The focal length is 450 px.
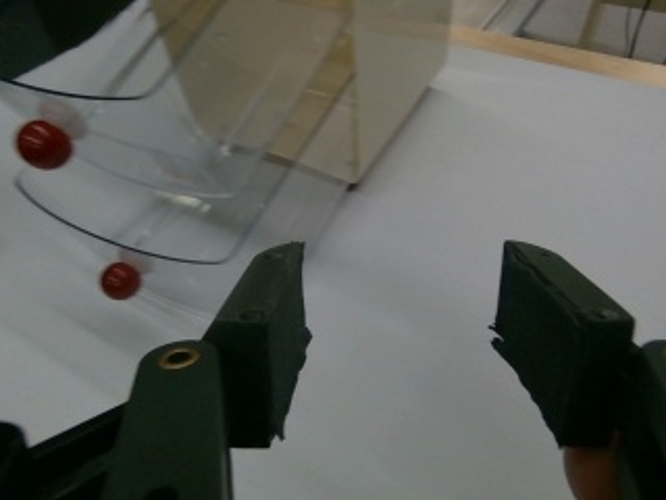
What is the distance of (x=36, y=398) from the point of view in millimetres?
211

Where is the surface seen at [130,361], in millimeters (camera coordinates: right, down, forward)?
(-95, 52, 219)

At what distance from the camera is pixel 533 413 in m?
0.18

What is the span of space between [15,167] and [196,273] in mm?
181

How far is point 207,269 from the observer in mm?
253

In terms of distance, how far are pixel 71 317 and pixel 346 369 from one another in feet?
0.47

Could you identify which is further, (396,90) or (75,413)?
(396,90)

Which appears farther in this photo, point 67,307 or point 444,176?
point 444,176

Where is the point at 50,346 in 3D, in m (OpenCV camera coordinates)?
(-0.136, 0.047, 0.229)

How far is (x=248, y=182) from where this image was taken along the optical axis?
29.9 centimetres

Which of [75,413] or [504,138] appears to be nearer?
[75,413]

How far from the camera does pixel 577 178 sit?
0.28 metres

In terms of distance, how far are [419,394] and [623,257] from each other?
137 millimetres

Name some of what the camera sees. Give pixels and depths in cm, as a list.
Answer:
- red knob (119, 282): 20.7 cm

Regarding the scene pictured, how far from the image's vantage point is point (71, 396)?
0.21m

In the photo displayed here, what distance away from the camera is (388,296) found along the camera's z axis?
0.23 metres

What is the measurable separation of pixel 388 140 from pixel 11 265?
0.24 metres

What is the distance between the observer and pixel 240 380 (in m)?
0.07
